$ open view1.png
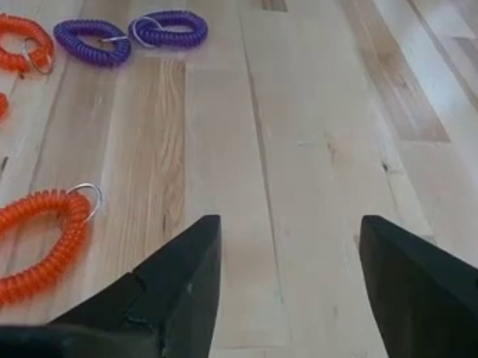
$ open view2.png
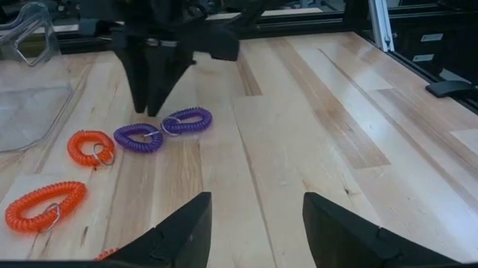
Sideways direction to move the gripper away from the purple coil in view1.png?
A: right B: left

A

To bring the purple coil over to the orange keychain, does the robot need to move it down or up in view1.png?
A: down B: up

A

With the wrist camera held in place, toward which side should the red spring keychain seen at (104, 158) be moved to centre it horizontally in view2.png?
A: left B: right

B

